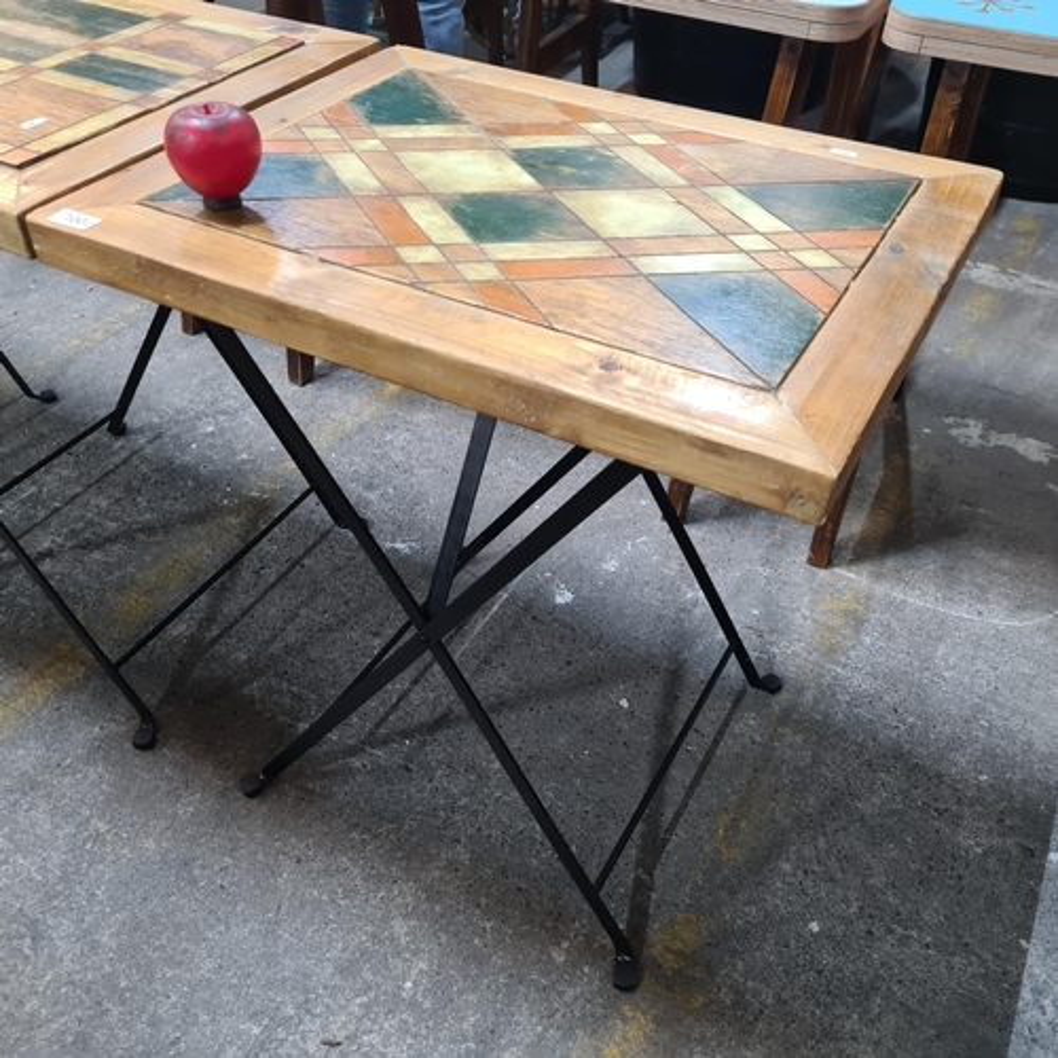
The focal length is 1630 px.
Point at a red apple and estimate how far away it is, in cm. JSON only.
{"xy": [214, 151], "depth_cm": 125.1}
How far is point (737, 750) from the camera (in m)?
1.65
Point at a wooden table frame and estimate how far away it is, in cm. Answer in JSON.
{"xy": [538, 388], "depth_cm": 115.3}
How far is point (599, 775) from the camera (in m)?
1.62
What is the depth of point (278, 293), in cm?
121.8
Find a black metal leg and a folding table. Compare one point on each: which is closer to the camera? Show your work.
Black metal leg: at (470, 599), depth ≈ 133.5 cm
Folding table: at (555, 312), depth ≈ 121.4 cm
Compare the depths: 121.4 < 133.5
Closer to the camera: folding table
